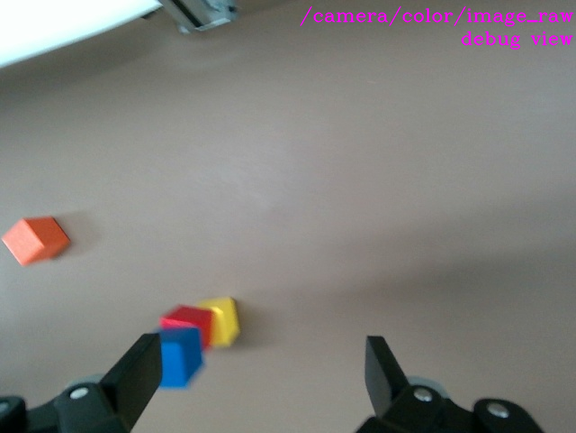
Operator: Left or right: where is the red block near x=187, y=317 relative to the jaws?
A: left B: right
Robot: A
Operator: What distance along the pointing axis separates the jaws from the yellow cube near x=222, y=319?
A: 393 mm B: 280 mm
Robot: B
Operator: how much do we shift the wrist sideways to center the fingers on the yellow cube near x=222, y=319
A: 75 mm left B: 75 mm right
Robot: A
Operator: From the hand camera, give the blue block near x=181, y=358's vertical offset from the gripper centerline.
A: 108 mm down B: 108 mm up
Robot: A
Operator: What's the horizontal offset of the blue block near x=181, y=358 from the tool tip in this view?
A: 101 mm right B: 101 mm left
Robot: B
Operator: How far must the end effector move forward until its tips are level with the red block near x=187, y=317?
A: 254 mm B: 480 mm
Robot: A
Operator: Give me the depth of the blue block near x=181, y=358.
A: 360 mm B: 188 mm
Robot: A
